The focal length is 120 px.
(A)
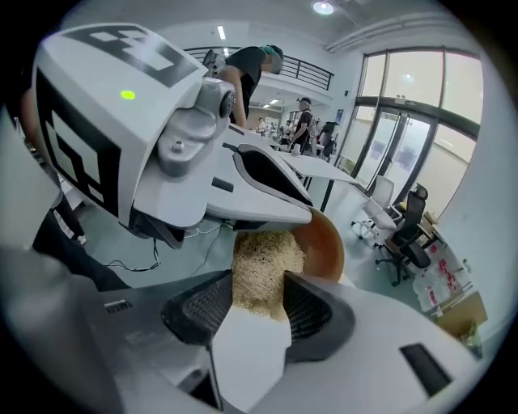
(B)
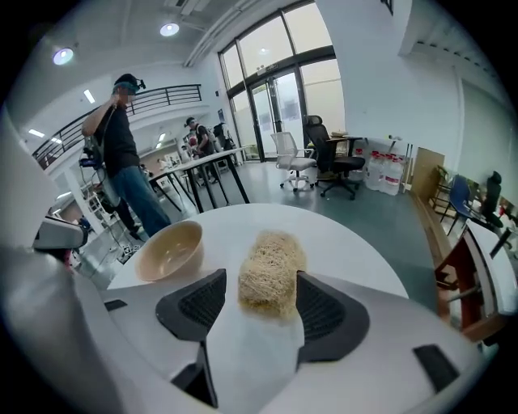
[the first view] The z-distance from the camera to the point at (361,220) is 1.78m.
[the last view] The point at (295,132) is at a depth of 2.72m.
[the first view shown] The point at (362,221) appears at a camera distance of 1.65m.
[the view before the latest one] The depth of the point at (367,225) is 1.49m.
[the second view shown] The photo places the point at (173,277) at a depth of 0.12m.
